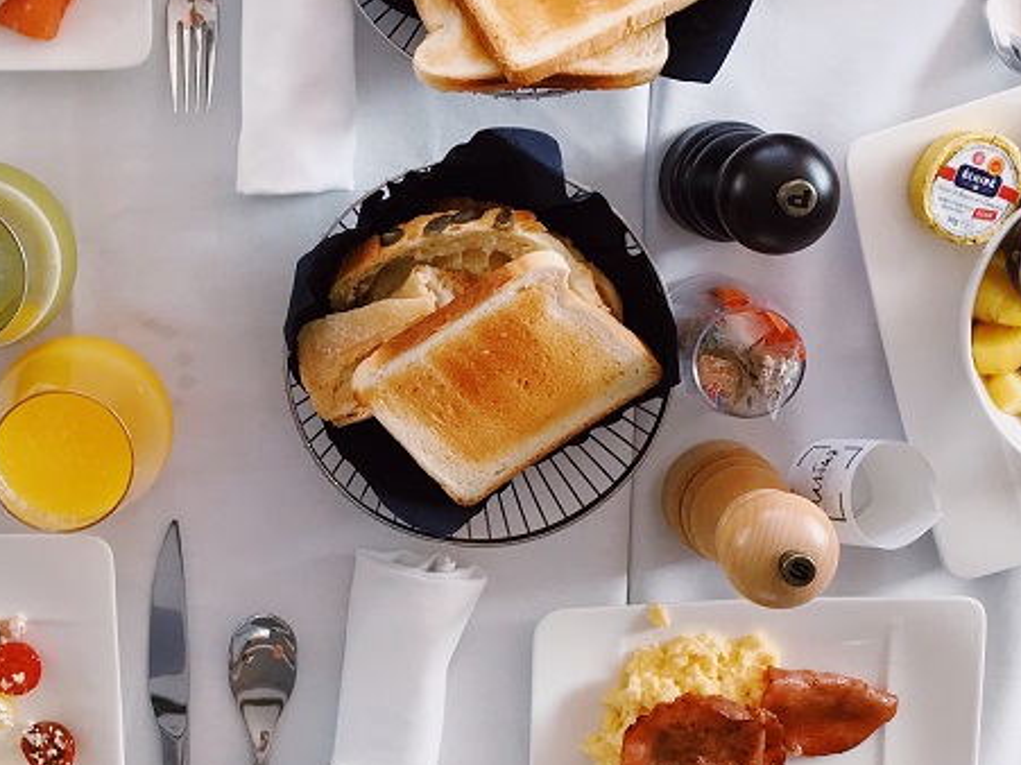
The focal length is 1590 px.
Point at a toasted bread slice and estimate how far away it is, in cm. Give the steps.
Pixel: (503, 376)
Edge pixels: (383, 424), (625, 329)
Size in the image = √((625 − 383)² + (424 − 329)²) = 260 px
Physical size ≈ 11.0 cm
Depth = focal length × physical size ÷ size in the image = 1590 × 11.0 ÷ 260 = 67.3 cm
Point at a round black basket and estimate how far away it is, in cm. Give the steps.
Pixel: (535, 483)
Edge pixels: (358, 505), (666, 306)
Size in the image = √((666 − 358)² + (505 − 306)²) = 367 px
Physical size ≈ 16.6 cm
Depth = focal length × physical size ÷ size in the image = 1590 × 16.6 ÷ 367 = 71.9 cm
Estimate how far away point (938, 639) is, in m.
0.746
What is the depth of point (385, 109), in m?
0.716
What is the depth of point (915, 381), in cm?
73.2
